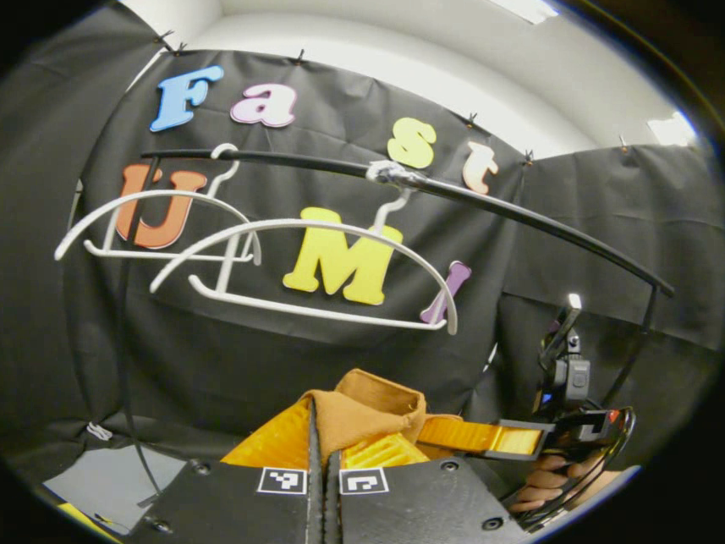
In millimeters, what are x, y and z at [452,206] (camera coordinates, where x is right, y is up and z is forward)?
(312, 251, 862)

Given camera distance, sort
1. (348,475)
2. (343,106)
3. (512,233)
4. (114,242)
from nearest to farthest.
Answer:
(348,475), (114,242), (343,106), (512,233)

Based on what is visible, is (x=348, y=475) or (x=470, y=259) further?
(x=470, y=259)

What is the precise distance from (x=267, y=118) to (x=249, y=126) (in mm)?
63

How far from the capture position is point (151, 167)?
307 millimetres

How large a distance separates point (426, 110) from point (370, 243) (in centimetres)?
63.0

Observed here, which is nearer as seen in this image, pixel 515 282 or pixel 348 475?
pixel 348 475

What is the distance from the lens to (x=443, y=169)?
2.771 ft

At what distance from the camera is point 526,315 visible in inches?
32.25

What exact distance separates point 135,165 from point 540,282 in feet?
4.577

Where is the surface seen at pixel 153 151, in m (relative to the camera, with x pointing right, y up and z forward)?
(-0.349, 0.243, 0.312)

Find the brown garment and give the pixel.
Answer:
(370,404)

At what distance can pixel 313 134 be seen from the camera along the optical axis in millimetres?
732

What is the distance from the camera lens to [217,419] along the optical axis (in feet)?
2.409

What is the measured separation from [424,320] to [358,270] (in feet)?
1.018

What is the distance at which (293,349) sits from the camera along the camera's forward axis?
76.4 cm

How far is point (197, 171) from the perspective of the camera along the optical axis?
0.632 m

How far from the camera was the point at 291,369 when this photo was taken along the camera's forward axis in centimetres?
77.5
